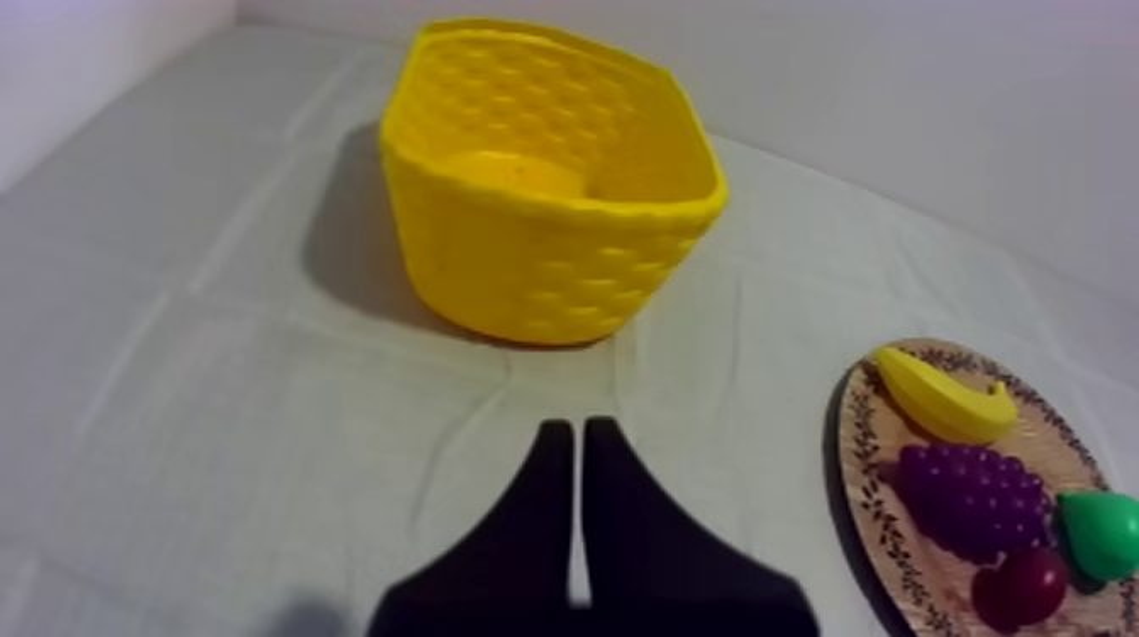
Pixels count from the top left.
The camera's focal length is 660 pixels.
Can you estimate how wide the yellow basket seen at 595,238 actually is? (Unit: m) 0.171 metres
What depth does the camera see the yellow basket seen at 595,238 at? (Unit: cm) 31.6 centimetres
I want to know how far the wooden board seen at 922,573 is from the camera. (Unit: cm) 32.3 centimetres
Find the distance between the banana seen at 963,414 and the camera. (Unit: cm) 40.2 centimetres
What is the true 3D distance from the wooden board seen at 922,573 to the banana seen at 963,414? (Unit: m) 0.135 metres
